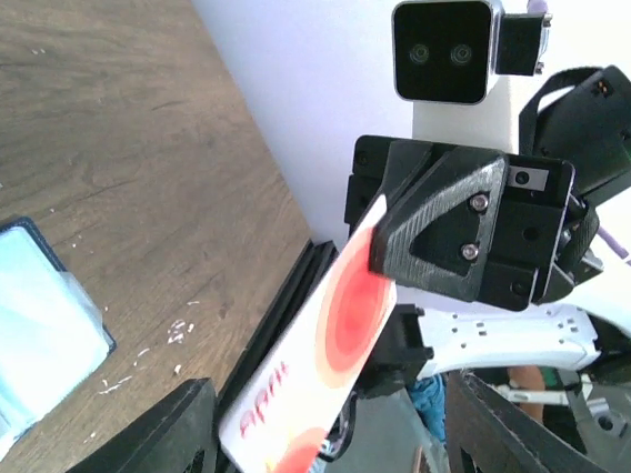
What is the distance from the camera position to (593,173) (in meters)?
0.24

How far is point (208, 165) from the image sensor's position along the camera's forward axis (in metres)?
0.51

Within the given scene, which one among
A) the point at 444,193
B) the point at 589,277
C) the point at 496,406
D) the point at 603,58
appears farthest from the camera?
the point at 603,58

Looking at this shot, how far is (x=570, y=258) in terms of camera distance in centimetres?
27.2

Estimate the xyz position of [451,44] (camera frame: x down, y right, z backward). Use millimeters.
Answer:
(-79, 56, -178)

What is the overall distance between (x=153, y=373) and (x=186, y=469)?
10.82 inches

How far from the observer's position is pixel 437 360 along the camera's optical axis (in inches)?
17.02

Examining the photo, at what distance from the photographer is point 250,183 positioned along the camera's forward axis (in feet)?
1.92

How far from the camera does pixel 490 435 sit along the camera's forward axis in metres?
0.07

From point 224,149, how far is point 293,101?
195mm

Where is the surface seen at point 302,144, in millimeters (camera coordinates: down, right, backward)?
(-151, -21, -723)

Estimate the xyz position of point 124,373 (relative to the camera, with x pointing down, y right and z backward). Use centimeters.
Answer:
(9.6, -13.4, -30.6)

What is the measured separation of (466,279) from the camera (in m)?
0.18

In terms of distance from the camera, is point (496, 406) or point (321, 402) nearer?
point (496, 406)

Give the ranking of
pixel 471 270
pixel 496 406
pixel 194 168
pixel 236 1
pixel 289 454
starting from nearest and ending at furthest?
pixel 496 406 < pixel 289 454 < pixel 471 270 < pixel 194 168 < pixel 236 1

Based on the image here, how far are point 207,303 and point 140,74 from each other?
0.801 feet

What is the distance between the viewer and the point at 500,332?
44.7 cm

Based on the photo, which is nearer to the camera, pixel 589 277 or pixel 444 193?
pixel 444 193

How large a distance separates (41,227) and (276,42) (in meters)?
0.49

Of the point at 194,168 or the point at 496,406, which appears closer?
the point at 496,406

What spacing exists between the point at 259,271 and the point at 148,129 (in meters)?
0.20

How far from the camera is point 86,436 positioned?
26.5 centimetres

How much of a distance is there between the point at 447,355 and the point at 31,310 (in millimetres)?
357
